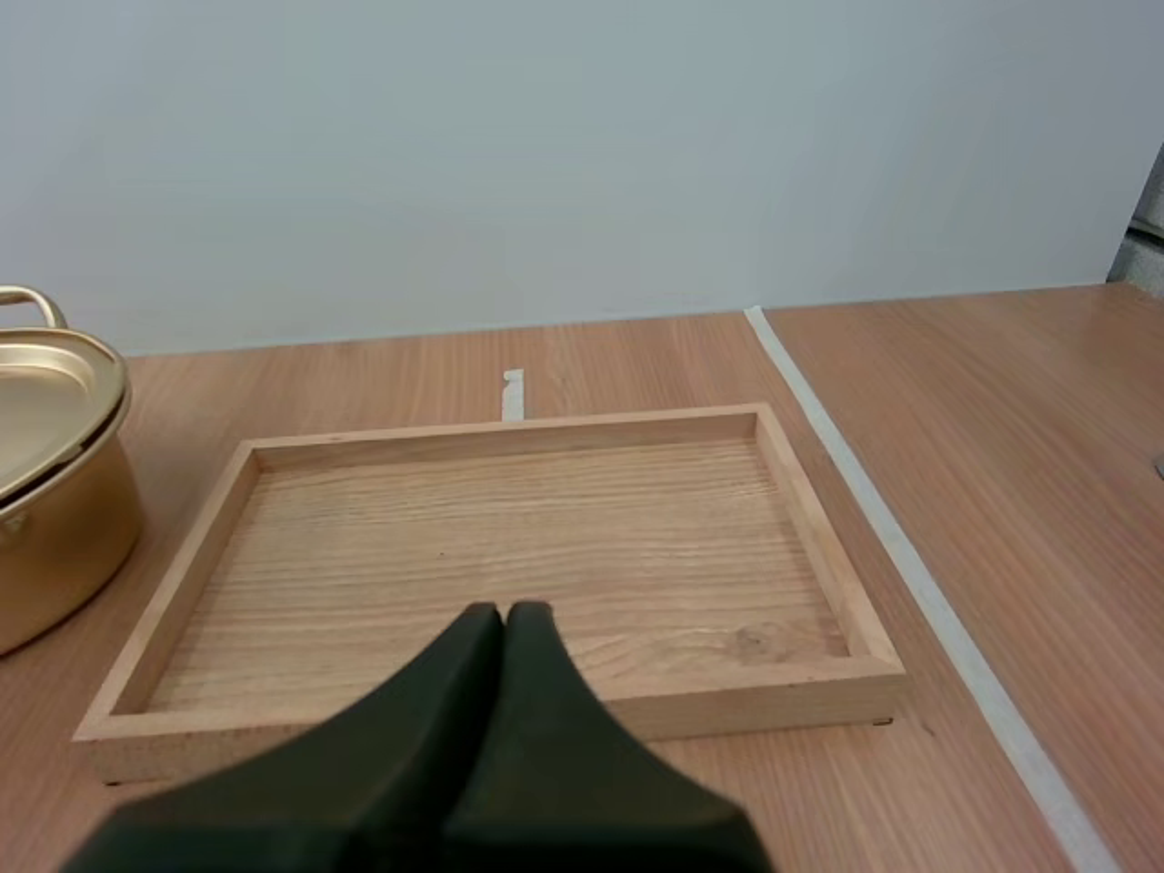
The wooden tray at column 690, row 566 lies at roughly 28.2 centimeters from the camera.
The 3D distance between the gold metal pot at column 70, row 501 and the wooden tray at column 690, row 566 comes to 23.9 centimeters.
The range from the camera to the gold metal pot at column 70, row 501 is 26.4 centimeters.
